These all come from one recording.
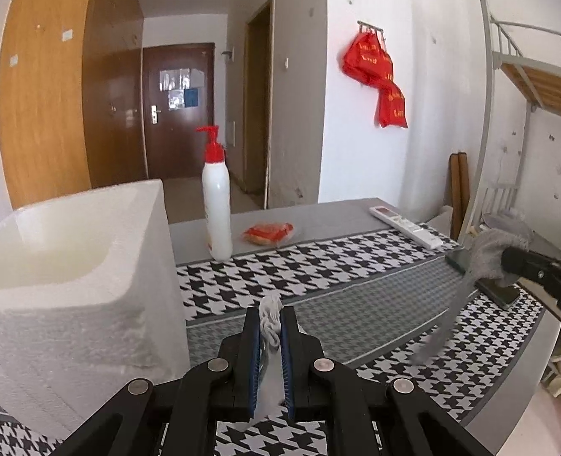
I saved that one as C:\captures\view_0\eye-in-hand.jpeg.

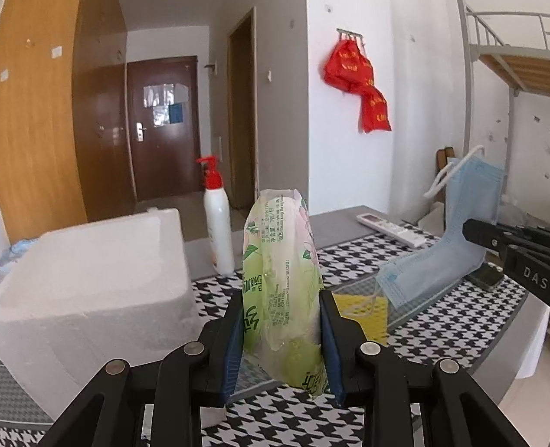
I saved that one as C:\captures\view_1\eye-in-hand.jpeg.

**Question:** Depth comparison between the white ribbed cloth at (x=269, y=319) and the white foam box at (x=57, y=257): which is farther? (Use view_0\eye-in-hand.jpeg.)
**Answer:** The white foam box.

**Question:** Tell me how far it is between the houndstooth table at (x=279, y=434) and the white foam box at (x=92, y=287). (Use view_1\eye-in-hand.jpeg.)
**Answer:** About 201 mm.

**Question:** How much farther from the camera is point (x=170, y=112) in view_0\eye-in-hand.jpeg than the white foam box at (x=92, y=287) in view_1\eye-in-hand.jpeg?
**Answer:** 3042 mm.

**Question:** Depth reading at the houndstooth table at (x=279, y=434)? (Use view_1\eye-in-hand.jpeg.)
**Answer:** About 189 mm.

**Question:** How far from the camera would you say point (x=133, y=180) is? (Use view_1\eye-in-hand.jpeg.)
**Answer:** About 3422 mm.

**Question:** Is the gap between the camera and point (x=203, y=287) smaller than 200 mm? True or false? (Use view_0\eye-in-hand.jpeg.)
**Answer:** False.

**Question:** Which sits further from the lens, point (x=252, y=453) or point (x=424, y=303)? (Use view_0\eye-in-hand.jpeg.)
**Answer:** Point (x=424, y=303).

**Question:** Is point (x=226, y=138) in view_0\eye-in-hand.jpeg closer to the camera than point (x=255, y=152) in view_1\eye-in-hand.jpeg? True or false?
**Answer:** False.

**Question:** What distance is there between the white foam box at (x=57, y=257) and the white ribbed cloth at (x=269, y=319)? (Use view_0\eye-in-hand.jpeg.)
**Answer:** About 237 mm.

